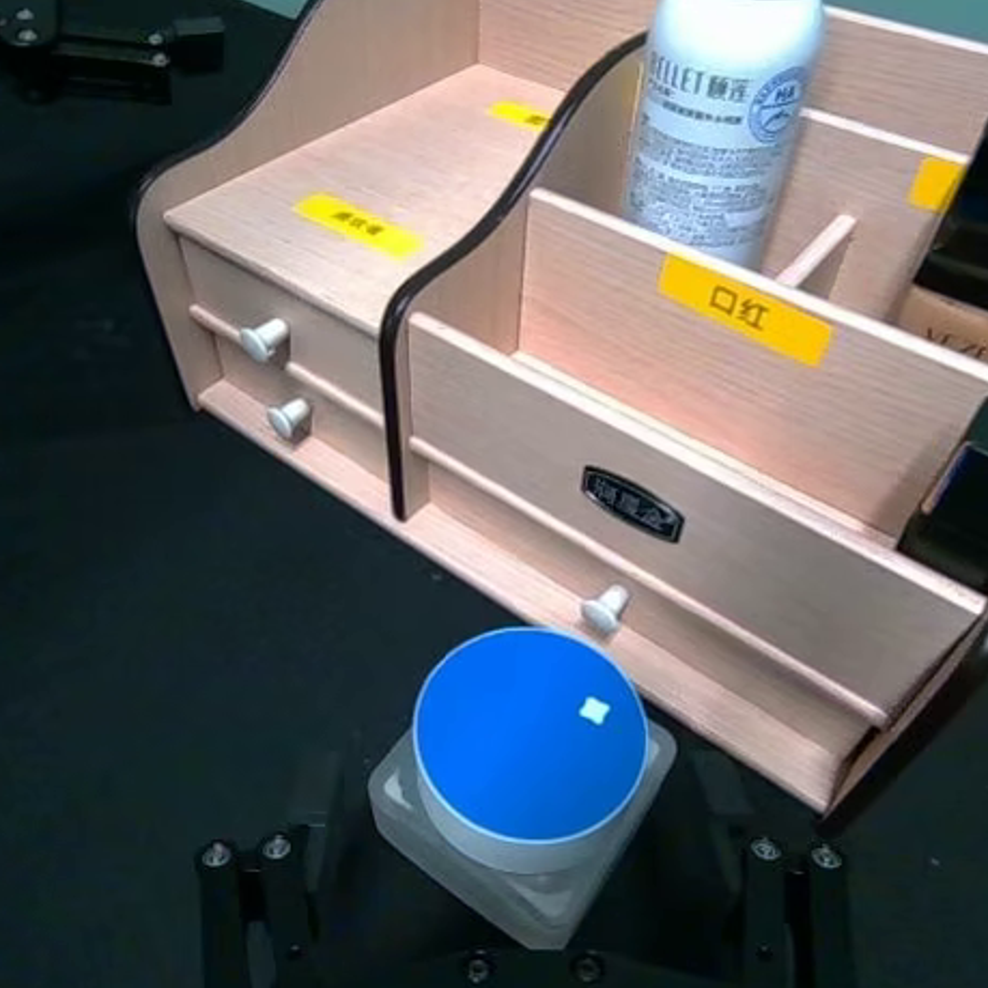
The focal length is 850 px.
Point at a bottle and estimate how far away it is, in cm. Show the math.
Location: (730, 57)
Edge pixels: (642, 93), (796, 134)
Apparent size = √((796 − 642)² + (134 − 93)²) = 159 px
Physical size ≈ 4.2 cm
Distance = focal length × physical size / apparent size = 850 × 4.2 / 159 = 22.5 cm
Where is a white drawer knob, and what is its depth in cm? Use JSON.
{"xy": [601, 612], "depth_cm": 24.9}
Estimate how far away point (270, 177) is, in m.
0.30
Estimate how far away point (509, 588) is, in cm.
27.9
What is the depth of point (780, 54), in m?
0.20
